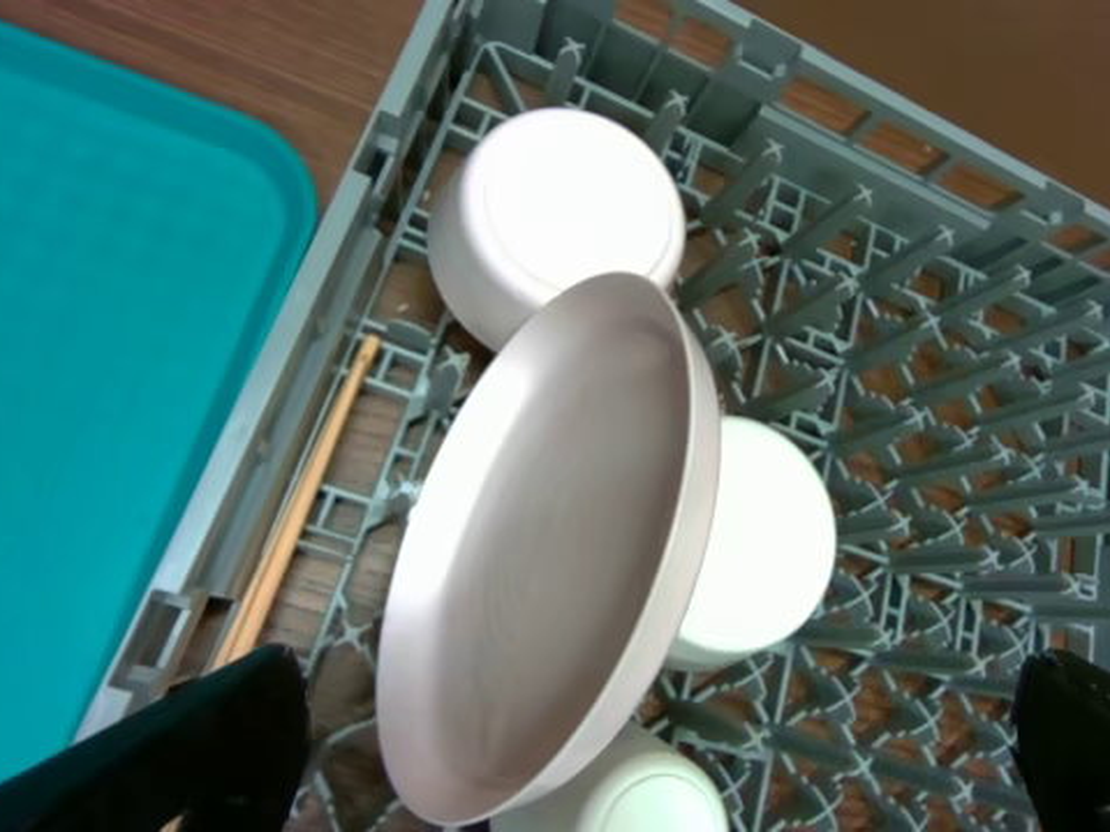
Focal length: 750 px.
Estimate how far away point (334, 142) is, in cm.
38.5
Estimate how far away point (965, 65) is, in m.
0.47
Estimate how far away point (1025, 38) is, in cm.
43.9
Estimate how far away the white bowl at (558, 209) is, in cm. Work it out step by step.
Physical size ≈ 11.0 cm
Edges: (430, 260), (670, 175)
Size in the image = sqrt((670 - 430)^2 + (260 - 175)^2) = 255 px
Distance = focal length * physical size / size in the image = 750 * 11.0 / 255 = 32.4 cm
